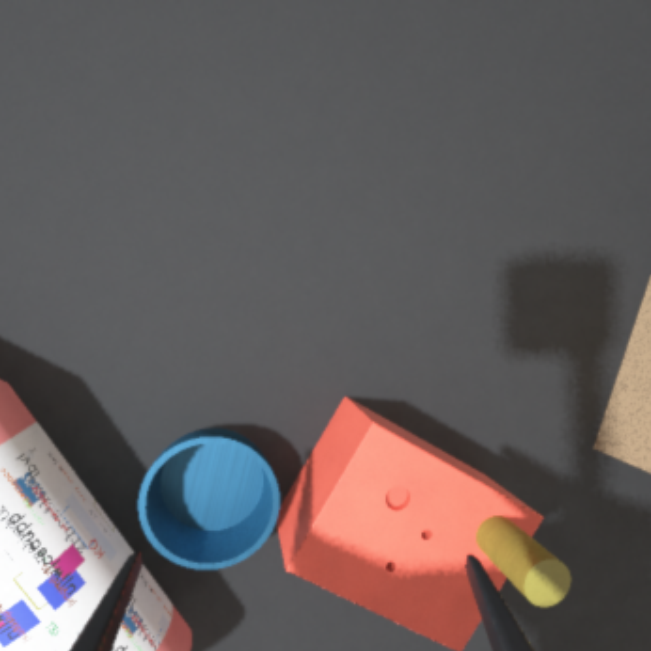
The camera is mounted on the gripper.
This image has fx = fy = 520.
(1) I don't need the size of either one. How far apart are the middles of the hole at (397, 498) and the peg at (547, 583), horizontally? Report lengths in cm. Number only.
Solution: 4.5
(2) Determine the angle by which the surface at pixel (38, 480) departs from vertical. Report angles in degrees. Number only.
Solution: 23
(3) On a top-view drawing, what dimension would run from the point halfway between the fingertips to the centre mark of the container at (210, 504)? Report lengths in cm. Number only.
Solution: 3.4
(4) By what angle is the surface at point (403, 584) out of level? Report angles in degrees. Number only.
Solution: 0
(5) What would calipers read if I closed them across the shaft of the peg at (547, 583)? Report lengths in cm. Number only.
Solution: 1.7
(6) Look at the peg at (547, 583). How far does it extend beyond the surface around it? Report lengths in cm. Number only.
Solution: 3.5
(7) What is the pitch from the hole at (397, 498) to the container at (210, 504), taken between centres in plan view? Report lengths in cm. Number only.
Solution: 7.3
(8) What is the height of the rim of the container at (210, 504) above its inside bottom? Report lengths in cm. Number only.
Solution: 2.5
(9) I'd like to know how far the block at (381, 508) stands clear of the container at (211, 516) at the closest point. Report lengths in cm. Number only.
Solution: 0.6
